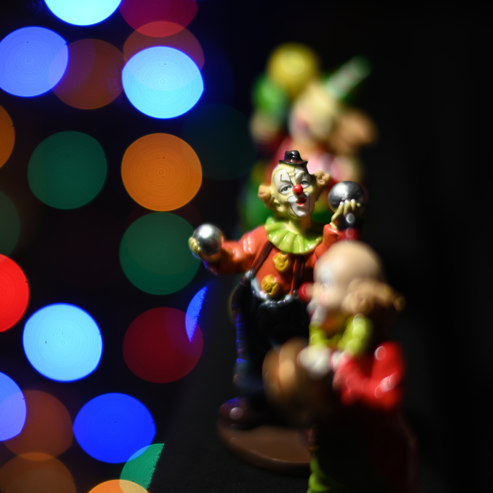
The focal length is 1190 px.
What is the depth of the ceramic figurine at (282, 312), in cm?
51.2
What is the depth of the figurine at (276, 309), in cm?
51.2
